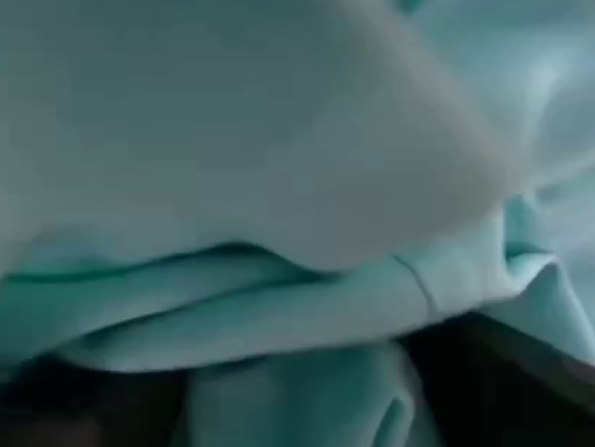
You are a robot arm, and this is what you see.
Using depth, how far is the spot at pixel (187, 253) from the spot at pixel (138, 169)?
0.015 m
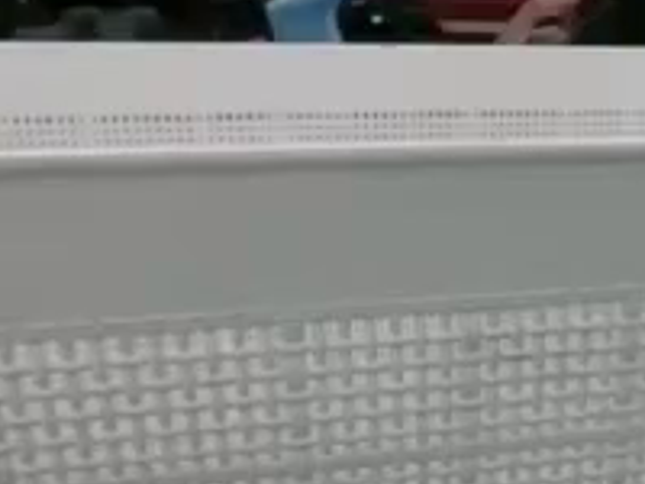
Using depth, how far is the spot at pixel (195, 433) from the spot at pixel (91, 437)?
0.013 m
